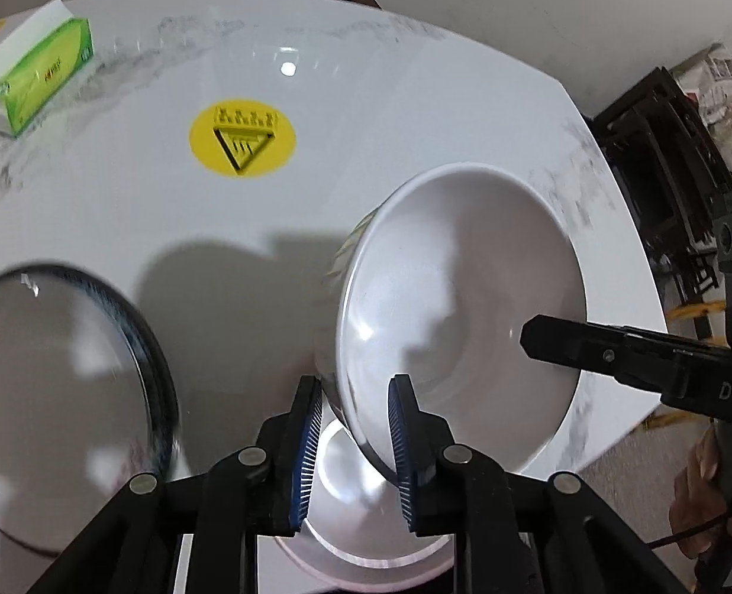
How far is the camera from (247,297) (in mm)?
252

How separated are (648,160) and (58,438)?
8.203 feet

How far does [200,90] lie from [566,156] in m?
0.552

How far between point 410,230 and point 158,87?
1.026 feet

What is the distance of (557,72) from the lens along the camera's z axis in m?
1.345

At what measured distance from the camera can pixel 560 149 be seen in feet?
1.697

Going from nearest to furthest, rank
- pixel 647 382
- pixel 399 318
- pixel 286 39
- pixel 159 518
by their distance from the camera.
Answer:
pixel 159 518
pixel 647 382
pixel 399 318
pixel 286 39

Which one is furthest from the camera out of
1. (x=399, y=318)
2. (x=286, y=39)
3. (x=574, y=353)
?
(x=286, y=39)

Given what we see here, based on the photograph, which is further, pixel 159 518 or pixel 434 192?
pixel 434 192

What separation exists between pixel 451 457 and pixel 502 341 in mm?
95

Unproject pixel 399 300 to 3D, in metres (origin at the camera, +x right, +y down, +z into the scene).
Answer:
(0.014, 0.002, 0.154)

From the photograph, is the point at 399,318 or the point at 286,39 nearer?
the point at 399,318

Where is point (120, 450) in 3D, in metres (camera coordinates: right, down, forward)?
(-0.152, 0.096, 0.174)

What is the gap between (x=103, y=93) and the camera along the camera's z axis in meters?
0.247

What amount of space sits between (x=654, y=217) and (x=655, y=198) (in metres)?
0.116

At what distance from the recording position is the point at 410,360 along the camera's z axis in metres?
0.159

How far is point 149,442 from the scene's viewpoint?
0.167m

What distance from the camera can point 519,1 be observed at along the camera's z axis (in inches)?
36.68

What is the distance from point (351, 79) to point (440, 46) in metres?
0.239

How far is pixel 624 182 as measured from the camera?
174.3 cm

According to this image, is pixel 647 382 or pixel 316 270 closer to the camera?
pixel 647 382

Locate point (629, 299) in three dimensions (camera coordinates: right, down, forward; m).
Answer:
(0.419, 0.006, 0.469)

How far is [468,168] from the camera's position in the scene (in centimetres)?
12.2
